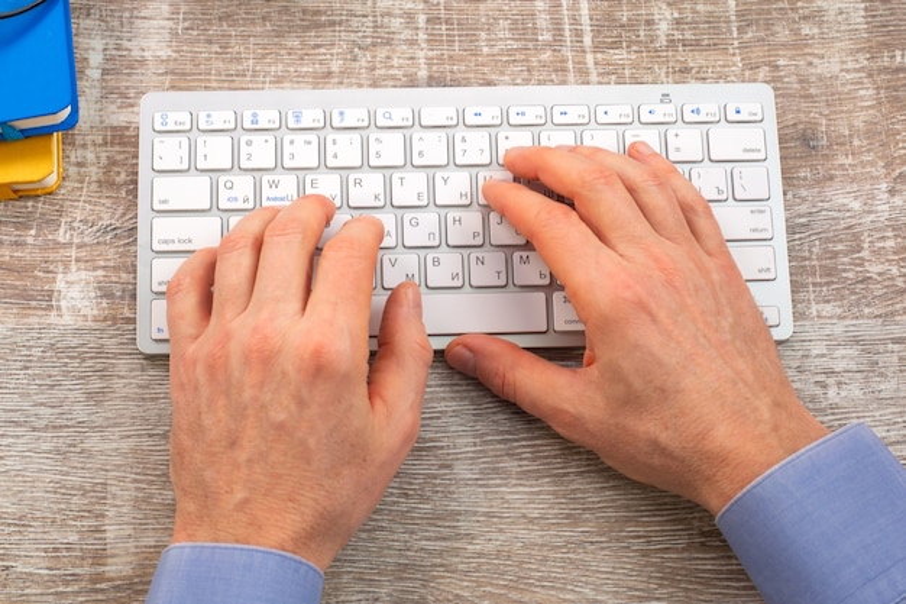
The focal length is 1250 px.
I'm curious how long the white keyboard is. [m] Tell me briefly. 0.282 m, roughly.
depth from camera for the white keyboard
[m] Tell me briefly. Its depth is about 0.551 m.
